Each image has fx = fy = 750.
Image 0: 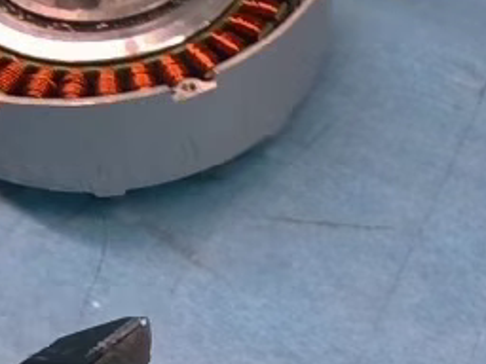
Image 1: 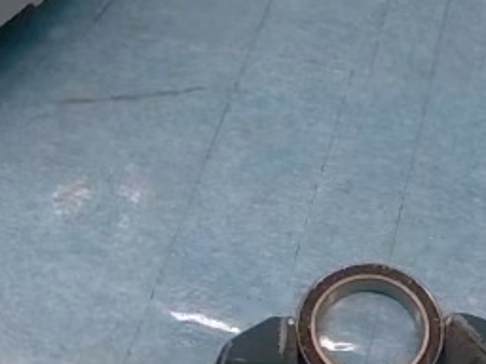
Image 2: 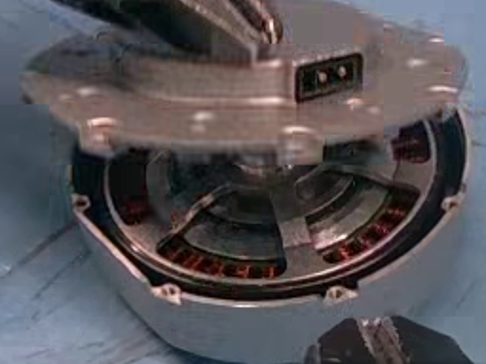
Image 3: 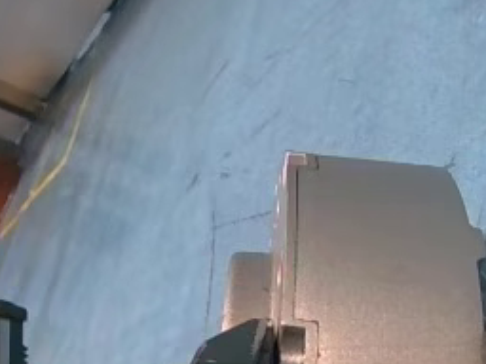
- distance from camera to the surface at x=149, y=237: 16.4 inches
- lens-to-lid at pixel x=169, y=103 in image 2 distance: 5.8 inches
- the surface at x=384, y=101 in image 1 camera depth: 5.3 inches
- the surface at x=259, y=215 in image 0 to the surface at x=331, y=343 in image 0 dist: 1.3 inches
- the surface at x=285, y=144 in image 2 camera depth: 5.4 inches
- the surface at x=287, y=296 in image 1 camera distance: 4.5 inches
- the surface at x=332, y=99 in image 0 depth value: 7.1 inches
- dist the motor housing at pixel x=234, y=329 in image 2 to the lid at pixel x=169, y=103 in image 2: 2.0 inches
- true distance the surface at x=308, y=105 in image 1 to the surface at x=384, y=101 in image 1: 0.5 inches
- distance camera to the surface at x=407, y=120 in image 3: 9.3 inches
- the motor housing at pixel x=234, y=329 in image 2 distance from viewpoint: 6.3 inches
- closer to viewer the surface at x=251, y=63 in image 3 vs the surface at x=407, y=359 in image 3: the surface at x=407, y=359 in image 3
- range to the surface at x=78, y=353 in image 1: 4.3 inches
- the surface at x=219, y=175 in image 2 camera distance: 7.0 inches
